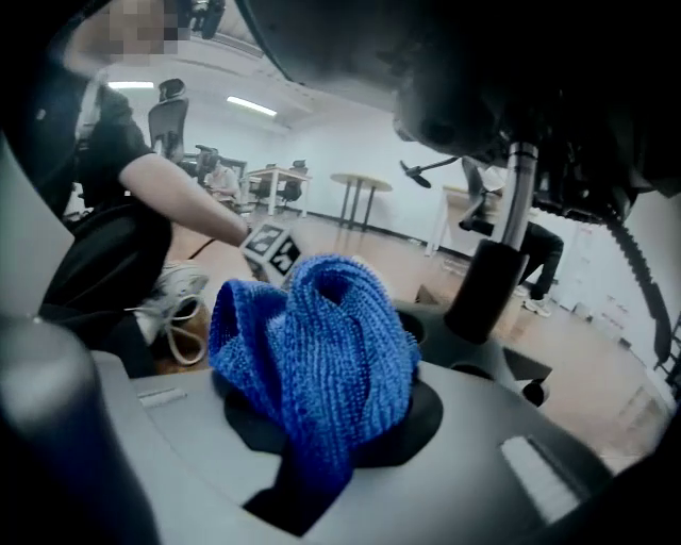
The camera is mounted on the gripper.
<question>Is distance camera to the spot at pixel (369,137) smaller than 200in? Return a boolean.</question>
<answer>true</answer>
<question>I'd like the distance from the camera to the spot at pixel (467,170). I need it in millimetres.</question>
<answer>approx. 1014mm</answer>
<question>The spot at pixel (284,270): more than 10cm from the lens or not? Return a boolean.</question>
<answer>true</answer>
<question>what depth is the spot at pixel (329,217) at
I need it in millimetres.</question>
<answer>approx. 3012mm</answer>
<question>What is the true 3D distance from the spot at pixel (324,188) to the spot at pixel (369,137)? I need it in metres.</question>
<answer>approx. 1.320m</answer>
